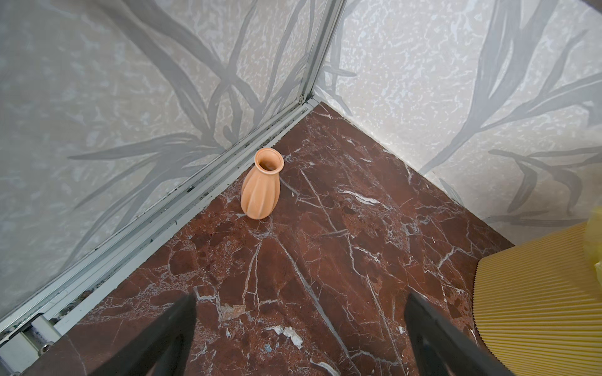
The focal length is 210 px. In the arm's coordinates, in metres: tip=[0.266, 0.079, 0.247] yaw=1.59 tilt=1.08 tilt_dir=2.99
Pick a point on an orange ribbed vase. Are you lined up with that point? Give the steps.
Orange ribbed vase: at (260, 184)
Where the gripper would land if lowered straight down: (243, 330)
Error right in the image: about -0.008 m (measured parallel to the ground, though from here the point appears right of the landing spot)
Error up in the image: about 0.152 m
Image right, in the arm's axes = (cos(yaw), sin(yaw)) = (cos(1.59), sin(1.59)) = (-0.019, 1.000)
Image up, in the arm's axes = (-sin(yaw), cos(yaw)) = (-1.000, -0.019)
Move = error right * image right + error up * image up = -0.008 * (-0.019, 1.000) + 0.152 * (-1.000, -0.019) = (-0.152, -0.011) m
Target = tip + move = (0.266, 0.079) + (-0.152, -0.011) = (0.114, 0.068) m
Length of the move = sqrt((-0.152)^2 + (-0.011)^2) = 0.152 m
Lined up (within 0.02 m)? 0.152 >= 0.02, so no
